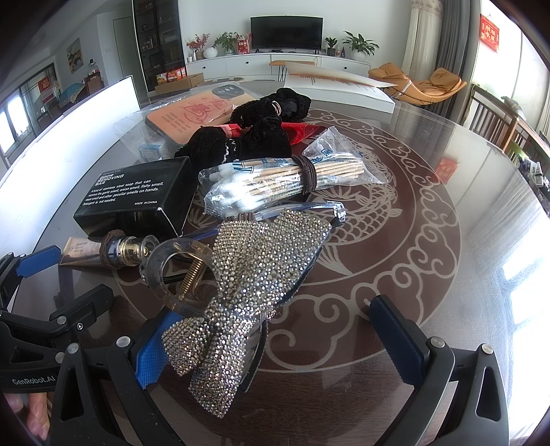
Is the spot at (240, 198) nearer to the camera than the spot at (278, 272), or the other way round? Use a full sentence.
In the comparison between the spot at (278, 272) and the spot at (240, 198), the closer to the camera is the spot at (278, 272).
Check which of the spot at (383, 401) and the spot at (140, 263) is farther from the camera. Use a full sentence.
In this photo, of the spot at (383, 401) and the spot at (140, 263), the more distant one is the spot at (140, 263).
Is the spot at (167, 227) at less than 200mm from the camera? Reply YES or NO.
YES
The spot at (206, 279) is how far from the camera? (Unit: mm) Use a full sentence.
The image puts the spot at (206, 279) at a depth of 124mm.
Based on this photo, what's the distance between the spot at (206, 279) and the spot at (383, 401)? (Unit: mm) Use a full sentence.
The direct distance between the spot at (206, 279) and the spot at (383, 401) works out to 128mm.
